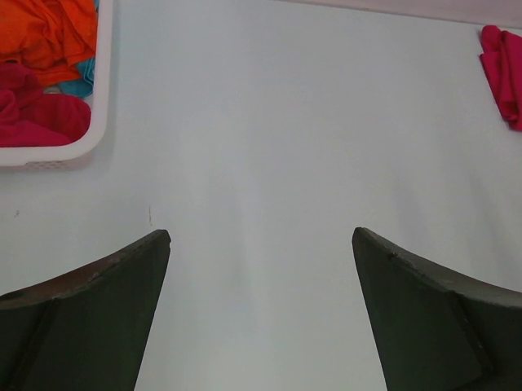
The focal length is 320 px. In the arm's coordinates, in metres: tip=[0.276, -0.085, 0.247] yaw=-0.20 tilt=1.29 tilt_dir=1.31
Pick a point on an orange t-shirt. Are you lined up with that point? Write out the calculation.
Orange t-shirt: pixel (47, 36)
Spot straight below the gripper: (217, 294)
Offset right in the picture ≈ -0.213 m
Offset up in the picture ≈ 0.268 m
Picture right, in the arm's axes = (cos(yaw), sin(yaw)) = (cos(-0.20), sin(-0.20)) = (0.980, -0.199)
Picture up, in the arm's axes = (-sin(yaw), cos(yaw)) = (0.199, 0.980)
Move = offset right * picture right + offset up * picture up = -0.213 * (0.980, -0.199) + 0.268 * (0.199, 0.980) = (-0.155, 0.305) m
Goal = tip + move = (0.276, -0.085) + (-0.155, 0.305) = (0.121, 0.220) m
Distance to move = sqrt((-0.155)^2 + 0.305^2) = 0.342 m
Lined up (within 0.02 m)? 0.342 >= 0.02, so no
